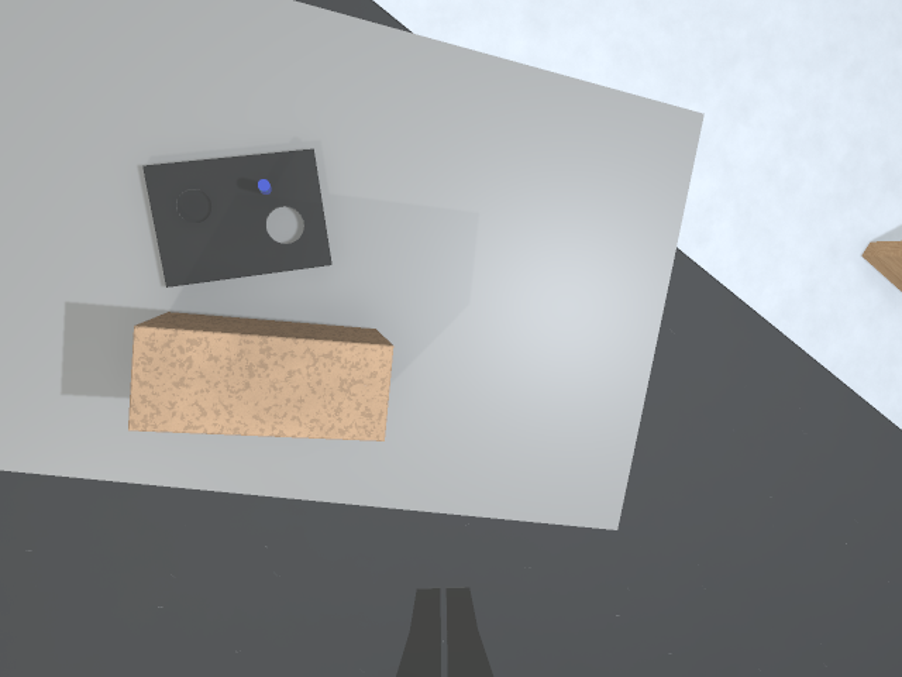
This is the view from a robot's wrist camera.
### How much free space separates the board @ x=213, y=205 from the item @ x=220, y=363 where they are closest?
approximately 0.017 m

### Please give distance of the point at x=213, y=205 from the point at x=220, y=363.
approximately 0.134 m

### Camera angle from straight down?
approximately 15°

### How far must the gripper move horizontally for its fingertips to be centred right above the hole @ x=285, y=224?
approximately 0.081 m

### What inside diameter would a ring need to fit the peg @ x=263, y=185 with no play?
approximately 0.008 m

